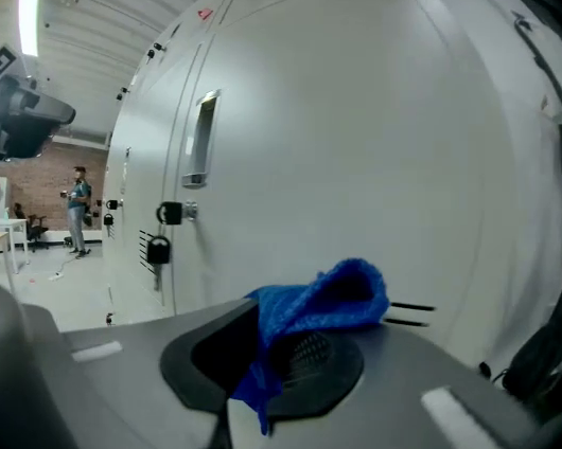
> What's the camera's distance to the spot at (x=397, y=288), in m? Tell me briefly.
Seen from the camera, the spot at (x=397, y=288) lies at a depth of 0.078 m.
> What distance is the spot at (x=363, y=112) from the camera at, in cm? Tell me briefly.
From where the picture was taken, the spot at (x=363, y=112) is about 8.2 cm away.
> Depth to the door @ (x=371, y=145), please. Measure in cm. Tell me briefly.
From the viewpoint of this photo, the door @ (x=371, y=145) is 8.2 cm away.
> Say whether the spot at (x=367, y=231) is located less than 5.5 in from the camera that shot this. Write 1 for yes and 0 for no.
1
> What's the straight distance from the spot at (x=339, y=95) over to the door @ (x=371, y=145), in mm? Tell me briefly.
A string stretched from the spot at (x=339, y=95) to the door @ (x=371, y=145) would measure 42 mm.
